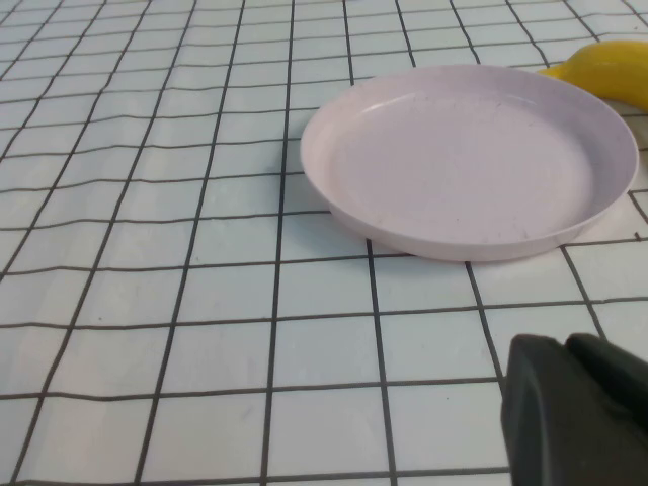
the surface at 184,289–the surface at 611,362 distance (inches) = 9.5
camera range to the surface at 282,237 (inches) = 13.1
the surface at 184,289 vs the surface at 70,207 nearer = surface at 184,289
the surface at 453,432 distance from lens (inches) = 9.4
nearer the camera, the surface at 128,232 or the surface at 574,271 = surface at 574,271
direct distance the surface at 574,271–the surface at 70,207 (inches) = 11.1
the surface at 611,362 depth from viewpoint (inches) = 3.8
